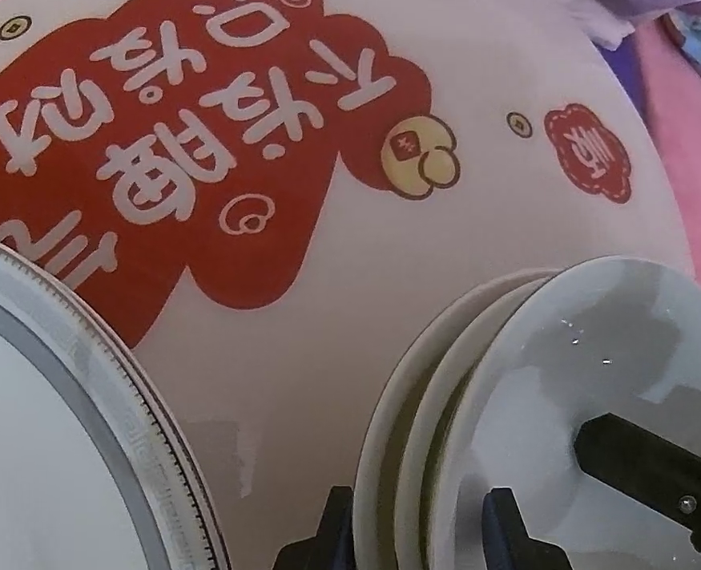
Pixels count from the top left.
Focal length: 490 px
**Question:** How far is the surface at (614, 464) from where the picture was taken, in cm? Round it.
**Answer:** 13 cm.

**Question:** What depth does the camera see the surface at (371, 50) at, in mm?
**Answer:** 247 mm.

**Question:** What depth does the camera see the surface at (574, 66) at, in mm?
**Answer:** 315 mm.

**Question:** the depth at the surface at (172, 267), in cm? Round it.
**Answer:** 18 cm.

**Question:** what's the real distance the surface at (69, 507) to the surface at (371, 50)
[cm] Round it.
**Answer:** 24 cm.

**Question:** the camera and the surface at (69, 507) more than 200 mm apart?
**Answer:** No.

